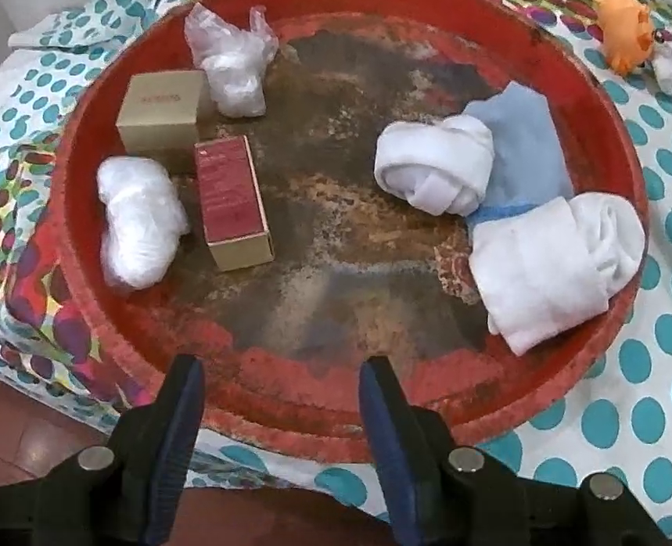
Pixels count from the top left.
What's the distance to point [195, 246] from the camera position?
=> 24.5 cm
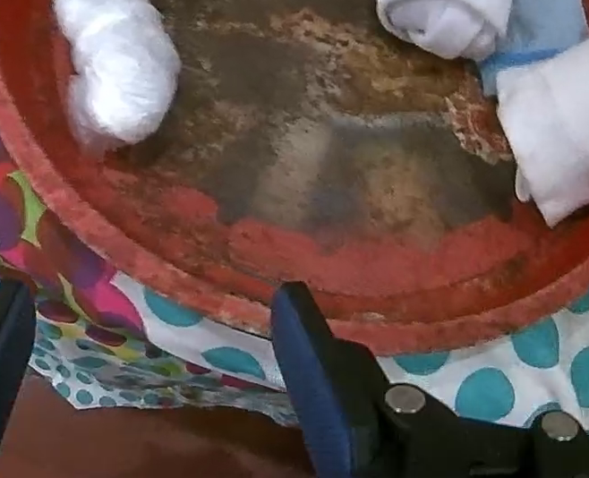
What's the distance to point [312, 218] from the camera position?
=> 20.8 cm
